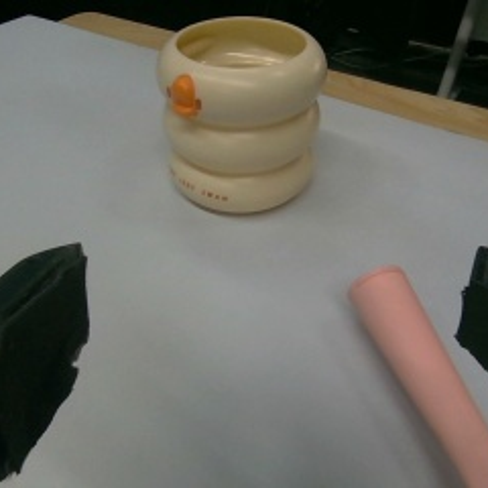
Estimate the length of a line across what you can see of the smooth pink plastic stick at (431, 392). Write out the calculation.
True size ≈ 2.2 cm
Edges: (414, 403), (459, 375)
Size in the image = √((459 − 414)² + (403 − 375)²) = 53 px
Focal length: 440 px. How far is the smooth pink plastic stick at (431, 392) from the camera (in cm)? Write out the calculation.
Distance = focal length × true size ÷ size in the image = 440 × 2.2 ÷ 53 = 18.3 cm
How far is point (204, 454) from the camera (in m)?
0.191
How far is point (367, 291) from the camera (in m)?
0.212
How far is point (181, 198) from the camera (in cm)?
31.3
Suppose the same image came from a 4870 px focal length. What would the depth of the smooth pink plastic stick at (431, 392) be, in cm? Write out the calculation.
Distance = focal length × true size ÷ size in the image = 4870 × 2.2 ÷ 53 = 202.2 cm
